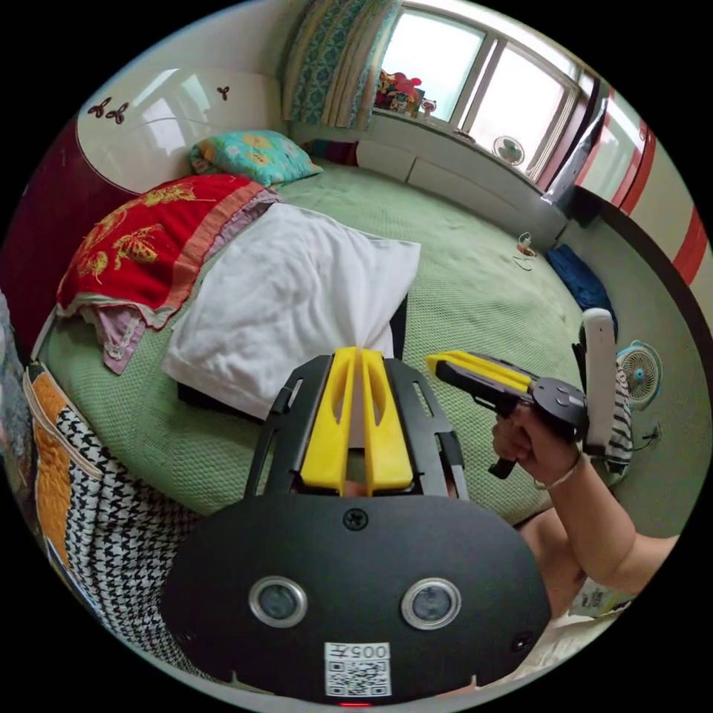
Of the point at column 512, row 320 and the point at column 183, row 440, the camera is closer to the point at column 183, row 440.
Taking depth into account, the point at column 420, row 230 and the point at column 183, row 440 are 0.964 m apart.
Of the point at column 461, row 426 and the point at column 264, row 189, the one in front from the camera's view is the point at column 461, row 426.
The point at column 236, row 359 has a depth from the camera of 0.243 m.
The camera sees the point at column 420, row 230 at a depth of 0.729 m.
